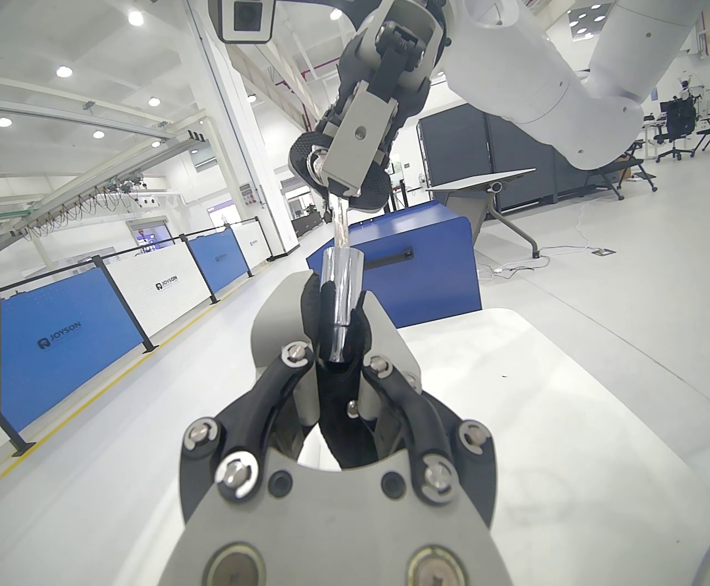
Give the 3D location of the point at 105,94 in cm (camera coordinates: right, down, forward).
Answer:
(-412.7, -359.0, 424.9)

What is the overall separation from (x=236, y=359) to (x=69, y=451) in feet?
4.022

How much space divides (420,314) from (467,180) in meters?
2.540

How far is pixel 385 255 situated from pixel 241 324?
103.19 inches

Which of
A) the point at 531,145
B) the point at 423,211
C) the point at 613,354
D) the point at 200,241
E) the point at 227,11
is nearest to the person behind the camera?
the point at 227,11

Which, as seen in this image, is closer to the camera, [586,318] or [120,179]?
[586,318]

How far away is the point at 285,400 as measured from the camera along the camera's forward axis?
82 mm

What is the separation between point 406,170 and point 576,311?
4.767 meters

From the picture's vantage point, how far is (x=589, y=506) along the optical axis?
0.725 ft

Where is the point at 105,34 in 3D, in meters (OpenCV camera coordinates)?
(-3.406, -3.817, 3.323)

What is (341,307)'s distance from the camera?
11.5 centimetres

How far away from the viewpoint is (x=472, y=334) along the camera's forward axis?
536mm

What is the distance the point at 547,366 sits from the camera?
0.397 meters

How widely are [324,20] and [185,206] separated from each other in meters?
4.733

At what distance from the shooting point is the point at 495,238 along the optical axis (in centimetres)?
304.6

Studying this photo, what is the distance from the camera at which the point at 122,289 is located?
292.4 centimetres

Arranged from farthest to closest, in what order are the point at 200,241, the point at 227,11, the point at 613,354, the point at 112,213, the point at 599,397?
the point at 112,213, the point at 200,241, the point at 613,354, the point at 599,397, the point at 227,11

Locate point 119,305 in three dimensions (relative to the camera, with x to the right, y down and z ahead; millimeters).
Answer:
(-2443, 85, 2845)

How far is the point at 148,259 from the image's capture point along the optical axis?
3.337m

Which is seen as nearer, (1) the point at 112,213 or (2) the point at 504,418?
(2) the point at 504,418

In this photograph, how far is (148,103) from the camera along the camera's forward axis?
4.815 metres

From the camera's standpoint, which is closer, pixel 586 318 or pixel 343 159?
pixel 343 159

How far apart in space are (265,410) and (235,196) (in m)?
6.491
